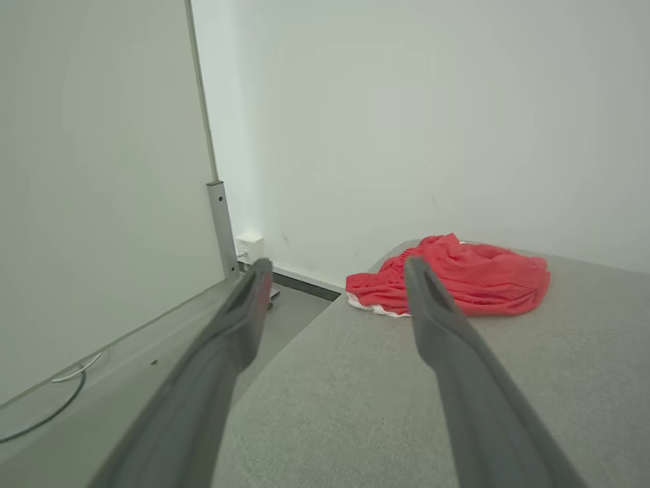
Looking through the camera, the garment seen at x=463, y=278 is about 0.373 m away.
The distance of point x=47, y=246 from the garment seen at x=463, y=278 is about 0.757 m.
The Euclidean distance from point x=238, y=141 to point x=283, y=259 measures 0.381 m.
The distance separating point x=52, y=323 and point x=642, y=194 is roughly 1.148 m.
